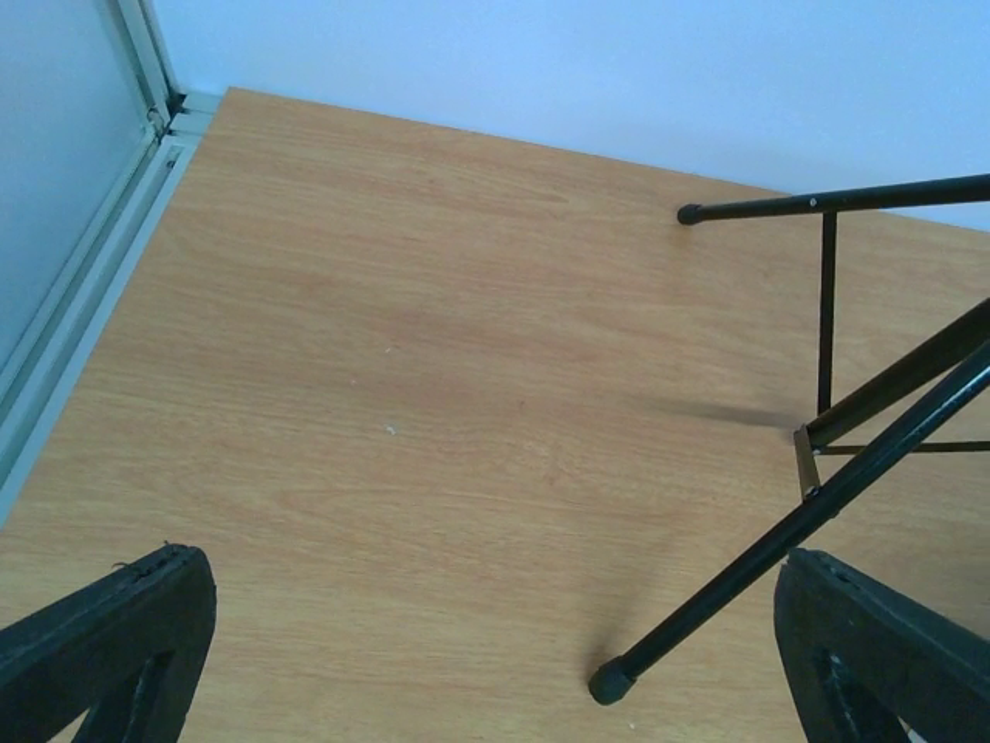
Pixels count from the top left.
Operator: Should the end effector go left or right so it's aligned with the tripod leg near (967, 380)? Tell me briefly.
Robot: Going by the photo, right.
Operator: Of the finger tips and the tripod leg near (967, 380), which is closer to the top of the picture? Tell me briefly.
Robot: The tripod leg near (967, 380) is nearer the top of the picture than the finger tips.
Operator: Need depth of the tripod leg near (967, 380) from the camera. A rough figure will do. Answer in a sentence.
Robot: I'd say 25 cm.
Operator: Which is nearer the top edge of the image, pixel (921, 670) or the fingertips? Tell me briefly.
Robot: The fingertips are nearer the top of the image than pixel (921, 670).
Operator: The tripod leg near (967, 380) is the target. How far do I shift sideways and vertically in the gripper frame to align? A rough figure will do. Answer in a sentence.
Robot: You'd move 19 cm right and 4 cm down.
